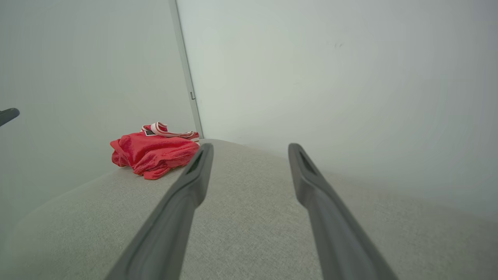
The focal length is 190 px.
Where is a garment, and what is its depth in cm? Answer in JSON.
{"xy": [154, 150], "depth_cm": 42.6}
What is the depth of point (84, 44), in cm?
59.0
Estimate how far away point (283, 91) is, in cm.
59.2
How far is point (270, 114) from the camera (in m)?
0.652
